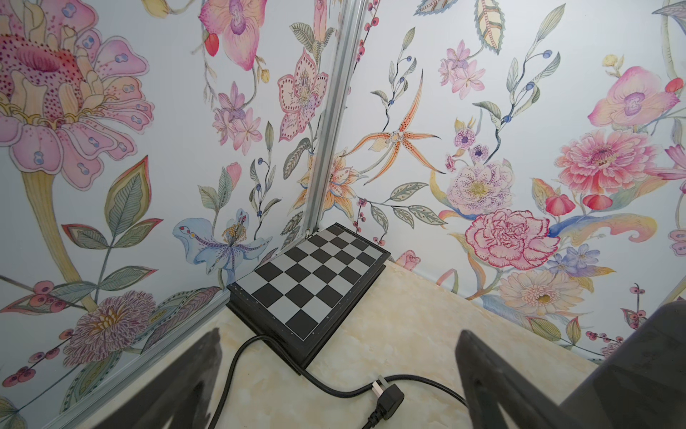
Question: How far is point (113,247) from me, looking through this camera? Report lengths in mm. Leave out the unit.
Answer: 263

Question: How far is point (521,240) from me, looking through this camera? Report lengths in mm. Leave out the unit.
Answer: 493

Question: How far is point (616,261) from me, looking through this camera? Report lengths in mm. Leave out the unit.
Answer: 439

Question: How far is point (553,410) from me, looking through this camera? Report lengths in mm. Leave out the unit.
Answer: 61

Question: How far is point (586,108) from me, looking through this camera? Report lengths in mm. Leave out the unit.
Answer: 399

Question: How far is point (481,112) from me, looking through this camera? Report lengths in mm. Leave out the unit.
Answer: 458

